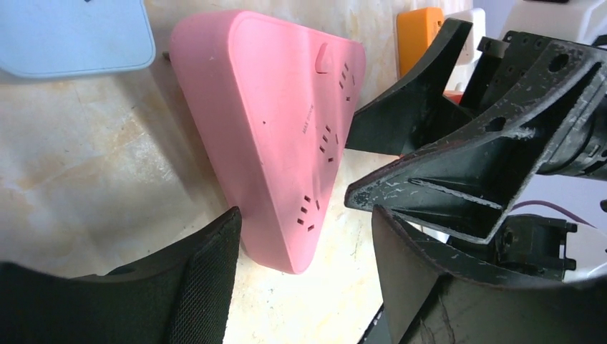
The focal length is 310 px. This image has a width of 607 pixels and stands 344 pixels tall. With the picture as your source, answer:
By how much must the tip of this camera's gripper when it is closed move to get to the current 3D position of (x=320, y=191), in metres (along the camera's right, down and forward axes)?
(0.007, -0.008, 0.026)

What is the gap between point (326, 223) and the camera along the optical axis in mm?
242

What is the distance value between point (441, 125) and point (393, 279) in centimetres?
14.6

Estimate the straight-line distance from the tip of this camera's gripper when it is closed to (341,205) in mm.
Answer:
111

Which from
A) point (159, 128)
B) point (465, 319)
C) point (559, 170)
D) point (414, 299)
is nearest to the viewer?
point (465, 319)

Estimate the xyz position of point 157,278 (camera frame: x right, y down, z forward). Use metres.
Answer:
(-0.031, 0.022, 0.063)

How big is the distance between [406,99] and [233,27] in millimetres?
151

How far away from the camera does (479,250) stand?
17.16 inches

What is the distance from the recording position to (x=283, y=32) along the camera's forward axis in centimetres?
12.6

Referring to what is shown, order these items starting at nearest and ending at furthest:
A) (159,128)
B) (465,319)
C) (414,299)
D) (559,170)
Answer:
(465,319) → (414,299) → (159,128) → (559,170)

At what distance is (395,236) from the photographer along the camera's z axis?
110 millimetres

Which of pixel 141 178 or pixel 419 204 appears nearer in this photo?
pixel 141 178

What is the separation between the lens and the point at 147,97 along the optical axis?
132mm

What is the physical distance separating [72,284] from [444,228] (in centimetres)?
16.8

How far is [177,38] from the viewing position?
0.109 m

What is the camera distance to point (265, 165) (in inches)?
4.99

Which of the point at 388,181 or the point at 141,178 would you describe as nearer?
the point at 141,178

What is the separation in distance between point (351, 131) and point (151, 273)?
0.593 ft

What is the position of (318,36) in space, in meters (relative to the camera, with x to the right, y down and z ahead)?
(0.005, -0.067, 0.152)

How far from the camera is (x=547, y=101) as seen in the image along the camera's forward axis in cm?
13.0

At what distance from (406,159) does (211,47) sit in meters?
0.105

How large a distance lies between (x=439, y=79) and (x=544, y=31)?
0.062 m

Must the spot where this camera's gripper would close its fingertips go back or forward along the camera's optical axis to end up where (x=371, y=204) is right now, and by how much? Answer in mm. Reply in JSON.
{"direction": "forward", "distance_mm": 19}

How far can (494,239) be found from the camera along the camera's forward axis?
434mm

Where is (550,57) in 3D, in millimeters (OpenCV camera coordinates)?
(106, -50, 134)

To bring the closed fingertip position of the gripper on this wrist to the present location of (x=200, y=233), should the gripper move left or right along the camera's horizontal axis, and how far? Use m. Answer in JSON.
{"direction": "left", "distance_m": 0.037}

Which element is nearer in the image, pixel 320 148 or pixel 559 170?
pixel 320 148
